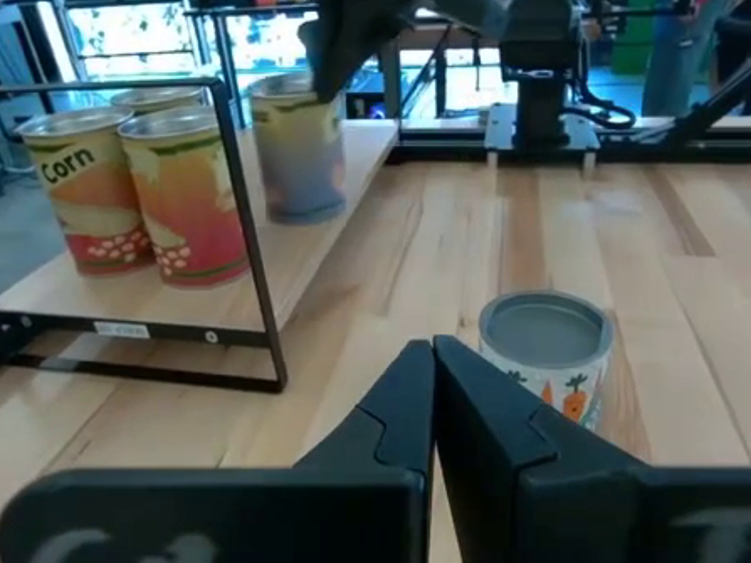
From end to end, how long is the grey-blue can (inches)? Leave out the unit.
=> 4.5
How wide is the grey-blue can, so I know how far to open the claw (inches)? Leave out the unit.
=> 2.5
How far is it from the shelf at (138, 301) over to the grey-blue can at (298, 150) (inches)? Leave out the unit.
=> 6.0
Say the depth of the shelf. I need it in inches. Leave out the unit.
=> 13.3
From the camera, how far is the grey-blue can (inches)? Leave out the unit.
=> 15.7
